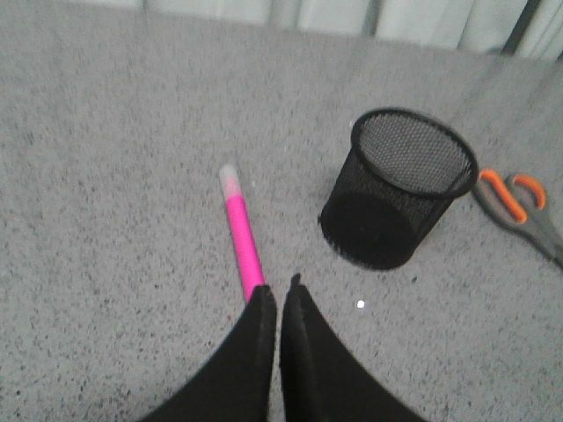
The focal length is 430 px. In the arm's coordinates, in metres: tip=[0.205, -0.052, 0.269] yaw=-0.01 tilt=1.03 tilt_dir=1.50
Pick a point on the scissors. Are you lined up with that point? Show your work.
Scissors: pixel (515, 202)
Where the gripper would land if lowered vertically: below the picture
Gap right in the picture ≈ 0.249 m
Gap up in the picture ≈ 0.206 m
Picture right, in the arm's axes = (cos(yaw), sin(yaw)) = (cos(-0.01), sin(-0.01)) = (1.000, -0.010)
Picture up, in the arm's axes = (-sin(yaw), cos(yaw)) = (0.010, 1.000)
Move = gap right * picture right + gap up * picture up = 0.249 * (1.000, -0.010) + 0.206 * (0.010, 1.000) = (0.251, 0.204) m
Target = tip + move = (0.205, -0.052) + (0.251, 0.204) = (0.456, 0.152) m
Distance to move = sqrt(0.251^2 + 0.204^2) = 0.323 m
Lined up (within 0.02 m)? 0.323 >= 0.02, so no
